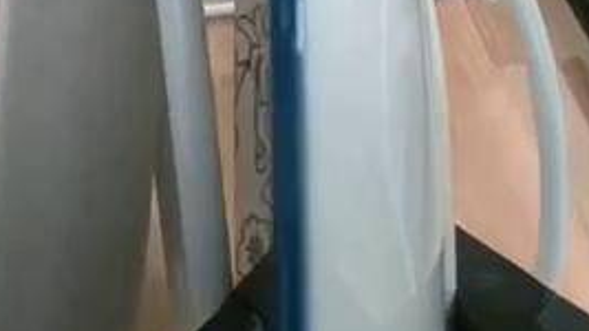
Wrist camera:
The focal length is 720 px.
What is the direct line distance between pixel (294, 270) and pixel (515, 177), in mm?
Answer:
About 249 mm.
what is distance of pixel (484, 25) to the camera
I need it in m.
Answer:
That's 0.332 m.
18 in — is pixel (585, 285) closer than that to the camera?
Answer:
yes
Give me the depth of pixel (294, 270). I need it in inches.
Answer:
I'd say 2.3 in.
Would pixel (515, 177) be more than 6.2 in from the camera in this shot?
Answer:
yes
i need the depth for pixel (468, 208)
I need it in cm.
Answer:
Somewhere near 28.1 cm.
